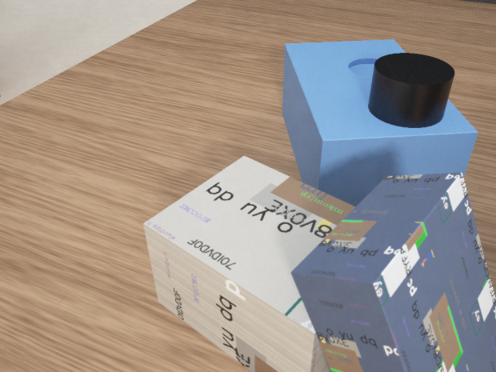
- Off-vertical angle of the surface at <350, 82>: 90°
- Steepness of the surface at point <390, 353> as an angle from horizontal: 90°
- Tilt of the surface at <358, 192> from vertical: 0°
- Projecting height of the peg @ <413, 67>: 1.1 inches
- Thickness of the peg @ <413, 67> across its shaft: 1.9 inches
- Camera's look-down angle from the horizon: 38°
